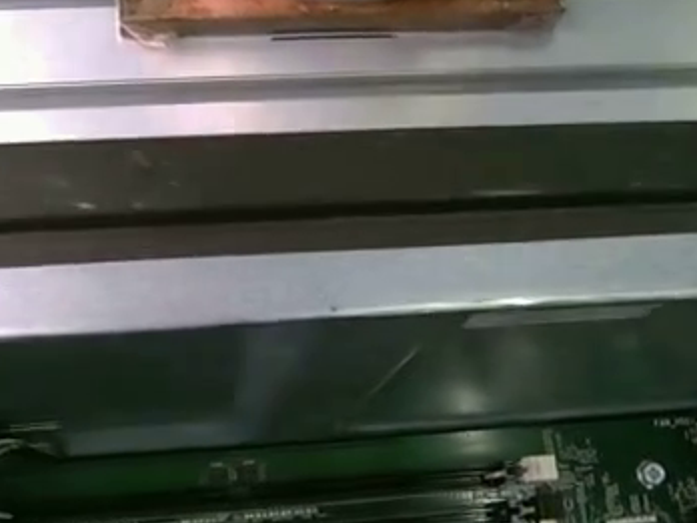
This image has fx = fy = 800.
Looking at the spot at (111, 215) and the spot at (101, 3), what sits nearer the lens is the spot at (111, 215).
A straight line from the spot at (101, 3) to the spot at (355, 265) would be 0.24 m long.
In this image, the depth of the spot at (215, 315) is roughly 0.07 m.
